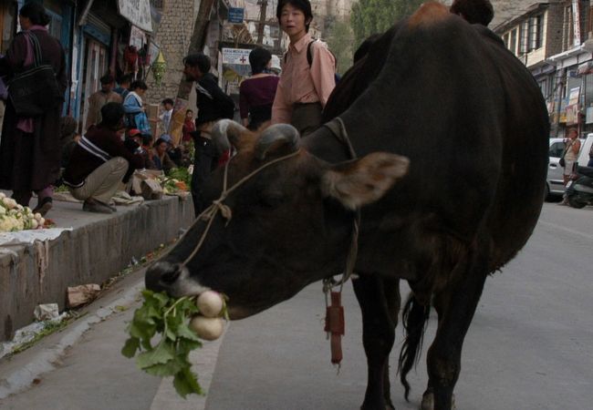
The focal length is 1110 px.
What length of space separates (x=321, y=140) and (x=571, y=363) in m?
3.27

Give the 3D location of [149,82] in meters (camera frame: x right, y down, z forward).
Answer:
(-4.54, -3.78, 34.19)

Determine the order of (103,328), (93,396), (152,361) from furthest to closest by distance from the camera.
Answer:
(103,328) > (93,396) > (152,361)

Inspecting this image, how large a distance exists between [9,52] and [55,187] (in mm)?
4302

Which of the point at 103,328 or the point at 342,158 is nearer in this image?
the point at 342,158

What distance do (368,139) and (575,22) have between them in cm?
5073

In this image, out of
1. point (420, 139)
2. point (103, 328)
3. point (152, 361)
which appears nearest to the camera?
point (152, 361)

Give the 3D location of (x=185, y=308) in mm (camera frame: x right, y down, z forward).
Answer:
(-361, 337, 3607)

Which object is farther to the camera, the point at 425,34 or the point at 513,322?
the point at 513,322

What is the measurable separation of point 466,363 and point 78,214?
539 centimetres

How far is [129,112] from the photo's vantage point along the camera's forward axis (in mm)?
17672

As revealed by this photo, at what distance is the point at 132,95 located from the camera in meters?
17.8

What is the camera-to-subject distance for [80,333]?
23.1 feet

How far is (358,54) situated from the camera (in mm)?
6477

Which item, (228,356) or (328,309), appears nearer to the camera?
(328,309)

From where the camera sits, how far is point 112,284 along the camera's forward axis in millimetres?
9805

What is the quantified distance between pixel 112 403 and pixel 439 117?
2.12 metres

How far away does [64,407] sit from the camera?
5.26 metres

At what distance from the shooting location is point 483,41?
539cm

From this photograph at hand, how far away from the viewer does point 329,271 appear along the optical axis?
412 centimetres

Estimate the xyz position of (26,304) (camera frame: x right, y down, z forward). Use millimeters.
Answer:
(-1797, 664, 7367)

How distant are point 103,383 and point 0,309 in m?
1.35

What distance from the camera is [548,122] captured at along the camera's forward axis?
581 cm
